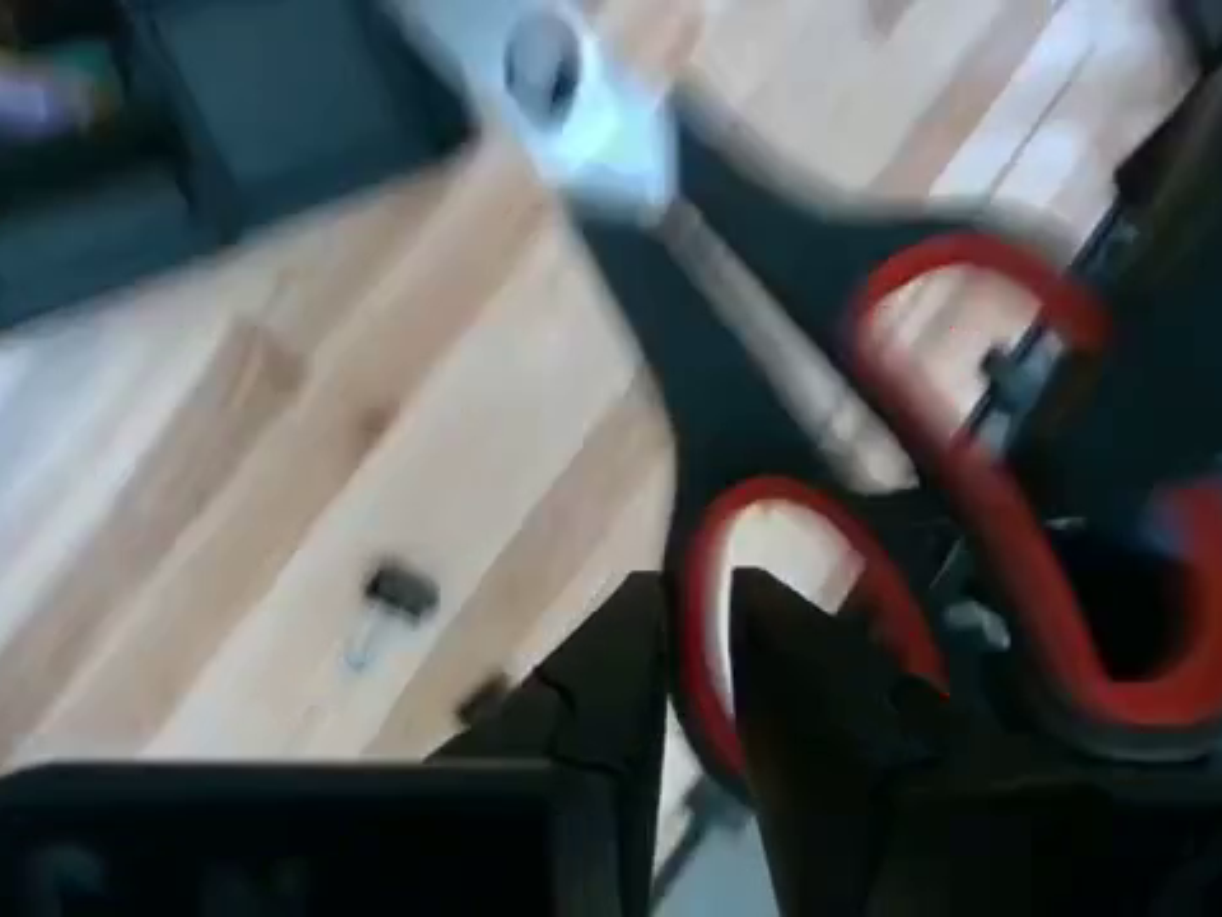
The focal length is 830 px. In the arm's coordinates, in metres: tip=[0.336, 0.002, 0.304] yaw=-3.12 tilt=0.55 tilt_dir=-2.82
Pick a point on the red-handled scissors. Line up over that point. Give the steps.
Red-handled scissors: at (968, 485)
Going straight down, the gripper lands at: (305, 397)
Gap right in the picture ≈ 0.019 m
Gap up in the picture ≈ 0.019 m, after correcting for the viewing angle (in raw pixels, the point is below the landing spot)
Picture right, in the arm's axes = (cos(yaw), sin(yaw)) = (cos(-3.12), sin(-3.12)) = (-1.000, -0.022)
Picture up, in the arm's axes = (-sin(yaw), cos(yaw)) = (0.022, -1.000)
Move = gap right · picture right + gap up · picture up = 0.019 · (-1.000, -0.022) + 0.019 · (0.022, -1.000) = (-0.019, -0.019) m
Target = tip + move = (0.336, 0.002) + (-0.019, -0.019) = (0.317, -0.017) m
Length of the move = √((-0.019)² + (-0.019)²) = 0.027 m
Lined up before the move (within 0.02 m)? 0.027 ≥ 0.02, so no
